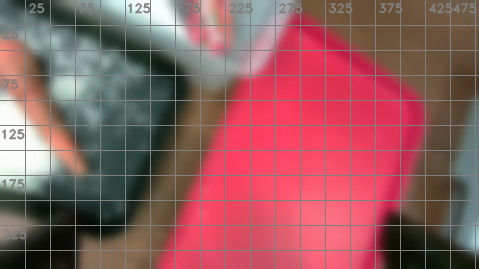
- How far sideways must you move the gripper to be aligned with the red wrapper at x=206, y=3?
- 2.9 centimetres to the left
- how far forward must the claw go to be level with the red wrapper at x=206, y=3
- 30.1 centimetres
